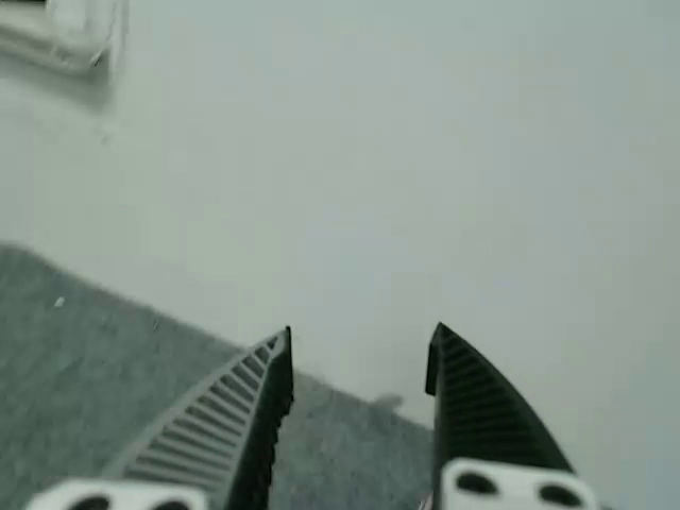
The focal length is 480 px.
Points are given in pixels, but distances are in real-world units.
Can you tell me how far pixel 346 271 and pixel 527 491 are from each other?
39.4 centimetres

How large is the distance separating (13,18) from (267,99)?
0.733ft

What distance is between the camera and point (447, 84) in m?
0.374

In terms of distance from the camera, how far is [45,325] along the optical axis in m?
0.465

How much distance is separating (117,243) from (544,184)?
40.7cm

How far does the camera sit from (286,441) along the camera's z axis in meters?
0.433

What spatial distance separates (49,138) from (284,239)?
0.776 ft

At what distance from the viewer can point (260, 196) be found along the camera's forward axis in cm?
44.2

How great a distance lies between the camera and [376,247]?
1.458ft

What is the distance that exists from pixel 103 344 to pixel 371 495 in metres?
0.288

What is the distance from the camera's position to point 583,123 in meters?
0.367

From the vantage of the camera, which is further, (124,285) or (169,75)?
(124,285)

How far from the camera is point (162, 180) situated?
0.450 metres

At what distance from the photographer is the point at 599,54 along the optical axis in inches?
13.61

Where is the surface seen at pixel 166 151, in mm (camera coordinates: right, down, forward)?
(-156, -95, 437)

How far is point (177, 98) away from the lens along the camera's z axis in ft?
1.357

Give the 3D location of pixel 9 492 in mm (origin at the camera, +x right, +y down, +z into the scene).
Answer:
(-226, 162, 326)

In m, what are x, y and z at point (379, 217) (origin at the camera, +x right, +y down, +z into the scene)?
(0.037, -0.035, 0.431)

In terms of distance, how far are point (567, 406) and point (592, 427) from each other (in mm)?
39

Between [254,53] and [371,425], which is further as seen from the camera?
[371,425]

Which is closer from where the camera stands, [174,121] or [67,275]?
[174,121]
